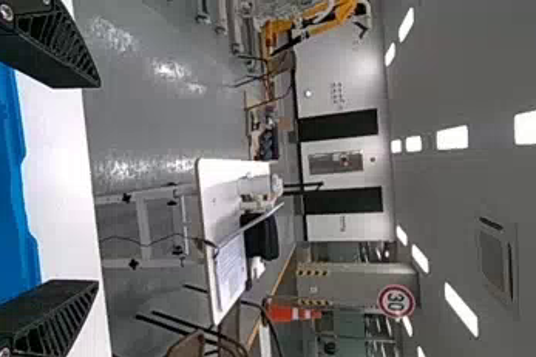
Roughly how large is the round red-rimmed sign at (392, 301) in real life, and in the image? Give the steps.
True size ≈ 45.5 cm
Edge pixels: (379, 301), (414, 301)
Apparent size = 414 - 379 = 35 px
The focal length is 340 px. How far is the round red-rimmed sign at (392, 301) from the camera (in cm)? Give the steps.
Depth = focal length * true size / apparent size = 340 * 45.5 / 35 = 442.0 cm
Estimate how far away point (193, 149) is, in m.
2.936
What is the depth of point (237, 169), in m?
1.579
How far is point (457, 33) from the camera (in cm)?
418.0
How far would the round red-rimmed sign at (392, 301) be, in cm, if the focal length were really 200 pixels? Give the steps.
Depth = focal length * true size / apparent size = 200 * 45.5 / 35 = 260.0 cm
